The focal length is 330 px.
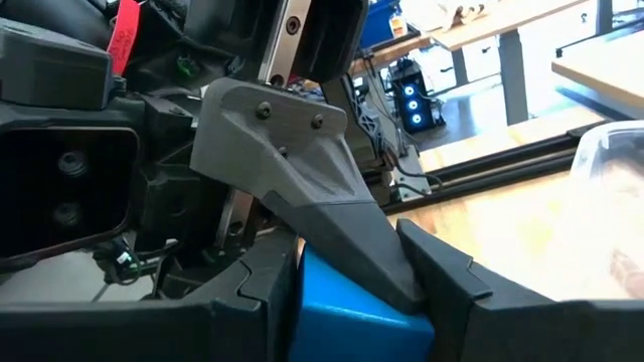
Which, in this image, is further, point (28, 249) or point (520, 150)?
point (520, 150)

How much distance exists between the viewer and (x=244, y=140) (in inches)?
3.90

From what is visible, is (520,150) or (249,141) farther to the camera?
(520,150)

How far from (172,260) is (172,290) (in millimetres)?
11

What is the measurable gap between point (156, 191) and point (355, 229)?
0.075 meters

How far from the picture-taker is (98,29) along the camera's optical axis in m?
0.147

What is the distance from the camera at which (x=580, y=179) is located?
0.275 meters

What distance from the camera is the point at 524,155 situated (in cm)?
52.8

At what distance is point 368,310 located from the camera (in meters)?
0.073

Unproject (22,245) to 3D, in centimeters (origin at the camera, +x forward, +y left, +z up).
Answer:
(10.2, 9.3, -2.1)

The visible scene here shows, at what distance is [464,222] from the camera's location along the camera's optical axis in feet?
1.557

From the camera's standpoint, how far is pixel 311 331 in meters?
0.072

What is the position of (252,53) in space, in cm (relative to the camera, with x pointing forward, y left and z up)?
(11.4, 2.3, 4.3)

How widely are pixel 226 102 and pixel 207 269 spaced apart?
67mm

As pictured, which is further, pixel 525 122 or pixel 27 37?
pixel 525 122

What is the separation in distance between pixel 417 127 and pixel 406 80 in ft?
1.152

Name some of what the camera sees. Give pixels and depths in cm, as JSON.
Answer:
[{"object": "blue block", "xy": [351, 314], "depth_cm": 7.2}]

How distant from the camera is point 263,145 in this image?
98mm
